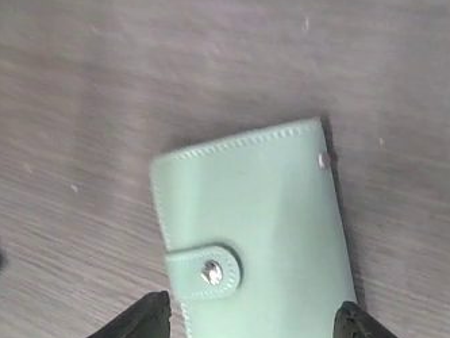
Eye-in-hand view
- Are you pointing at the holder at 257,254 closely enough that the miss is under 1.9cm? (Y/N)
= N
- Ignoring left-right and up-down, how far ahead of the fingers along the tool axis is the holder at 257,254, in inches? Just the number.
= 2.0
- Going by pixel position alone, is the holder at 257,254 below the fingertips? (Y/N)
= N
